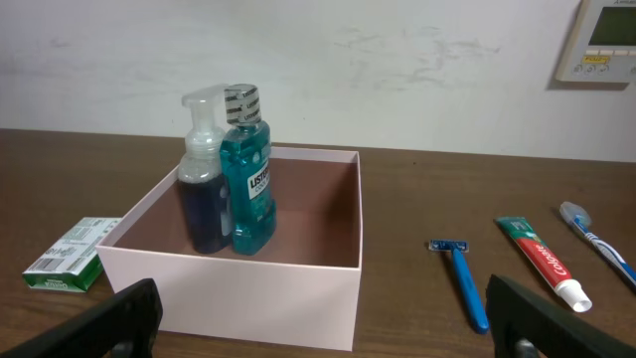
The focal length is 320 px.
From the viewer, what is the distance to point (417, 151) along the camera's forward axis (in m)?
0.614

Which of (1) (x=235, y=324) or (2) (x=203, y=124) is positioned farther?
(2) (x=203, y=124)

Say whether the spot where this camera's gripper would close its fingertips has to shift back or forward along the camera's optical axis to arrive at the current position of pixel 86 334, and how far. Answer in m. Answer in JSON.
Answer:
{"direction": "back", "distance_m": 0.028}

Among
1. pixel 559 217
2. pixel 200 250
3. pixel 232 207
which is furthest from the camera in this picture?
pixel 559 217

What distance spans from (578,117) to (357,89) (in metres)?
0.393

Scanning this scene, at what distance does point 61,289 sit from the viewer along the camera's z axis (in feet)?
1.001

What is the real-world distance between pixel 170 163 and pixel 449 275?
1.530ft

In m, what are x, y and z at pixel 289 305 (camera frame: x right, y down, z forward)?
(-0.019, 0.093, 0.234)

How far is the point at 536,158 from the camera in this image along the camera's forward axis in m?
0.597

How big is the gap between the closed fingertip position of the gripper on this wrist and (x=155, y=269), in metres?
0.181

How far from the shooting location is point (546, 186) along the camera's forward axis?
50.5cm

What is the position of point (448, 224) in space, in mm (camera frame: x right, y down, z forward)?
(172, 60, 414)

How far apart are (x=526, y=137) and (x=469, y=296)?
1.393 ft

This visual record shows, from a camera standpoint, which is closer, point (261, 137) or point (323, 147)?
point (261, 137)

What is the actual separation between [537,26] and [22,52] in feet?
2.988

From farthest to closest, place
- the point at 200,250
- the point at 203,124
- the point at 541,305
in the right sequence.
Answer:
the point at 200,250 > the point at 203,124 > the point at 541,305

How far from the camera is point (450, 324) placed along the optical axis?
0.284m

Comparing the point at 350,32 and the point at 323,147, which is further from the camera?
the point at 323,147

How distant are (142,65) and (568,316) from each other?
69.1cm

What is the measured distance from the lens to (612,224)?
41.9 cm

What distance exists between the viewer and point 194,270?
0.744 feet

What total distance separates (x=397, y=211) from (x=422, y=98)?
244 millimetres

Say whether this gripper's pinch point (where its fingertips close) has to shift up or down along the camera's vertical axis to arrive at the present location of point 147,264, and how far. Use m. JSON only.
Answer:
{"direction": "down", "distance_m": 0.027}

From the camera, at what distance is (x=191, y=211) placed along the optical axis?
0.331m

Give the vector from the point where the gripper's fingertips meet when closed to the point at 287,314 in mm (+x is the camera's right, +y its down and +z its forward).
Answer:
(-20, 67, 145)

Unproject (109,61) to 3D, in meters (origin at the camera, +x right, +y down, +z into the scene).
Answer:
(-0.384, -0.219, 0.598)

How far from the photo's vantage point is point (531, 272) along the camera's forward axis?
1.112 feet
